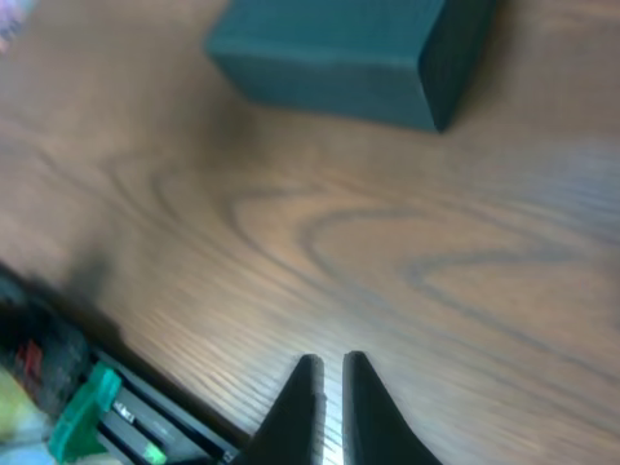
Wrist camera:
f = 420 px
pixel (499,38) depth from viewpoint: 34 cm
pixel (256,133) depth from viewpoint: 42 cm
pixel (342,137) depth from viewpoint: 38 cm
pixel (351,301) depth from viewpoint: 32 cm
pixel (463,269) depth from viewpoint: 29 cm
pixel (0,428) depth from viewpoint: 36 cm
